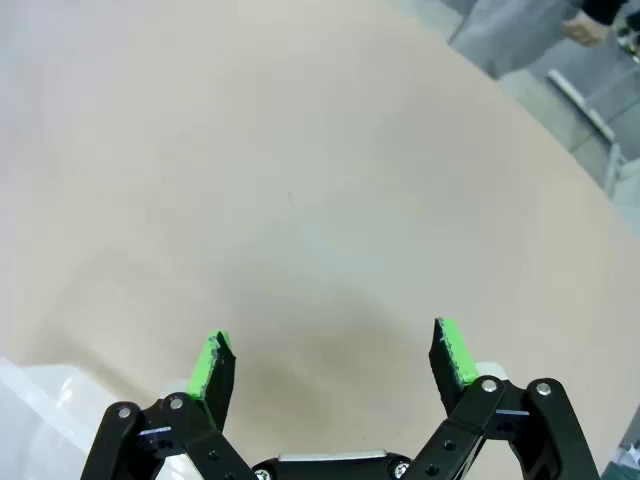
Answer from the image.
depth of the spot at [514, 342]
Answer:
That's 260 mm.
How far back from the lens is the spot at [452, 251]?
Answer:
Approximately 260 mm.
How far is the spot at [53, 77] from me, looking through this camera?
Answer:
Depth: 234 mm.
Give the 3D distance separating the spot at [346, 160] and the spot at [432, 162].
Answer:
About 68 mm apart.
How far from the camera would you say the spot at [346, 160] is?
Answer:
257 mm or so.
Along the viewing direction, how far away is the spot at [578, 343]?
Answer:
That's 270 mm.
